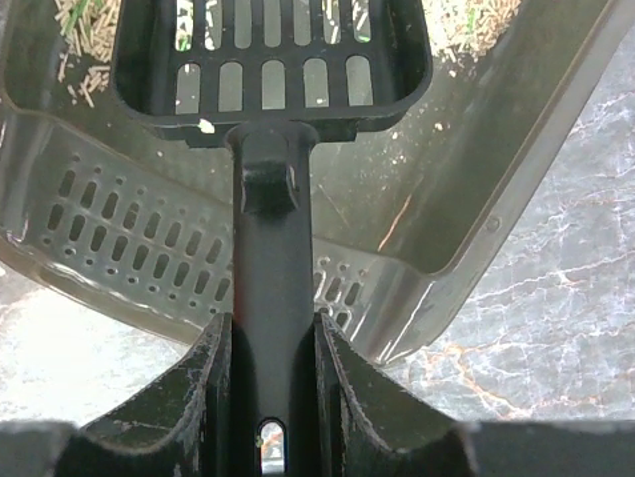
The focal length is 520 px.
Of the spot at column 63, row 344 and the spot at column 581, row 272, the more remote from the camera is the spot at column 581, row 272.
Given the spot at column 216, row 451 and the spot at column 67, row 144, the farther one from the lens is the spot at column 67, row 144.
Out of the spot at column 179, row 40 and the spot at column 481, row 8, the one further from the camera is the spot at column 481, row 8.
The estimated depth of the spot at column 268, row 33 from the camera is 18.9 centimetres.
The direct distance between the spot at column 268, row 33 and the spot at column 67, row 144 works out to 9.8 centimetres.
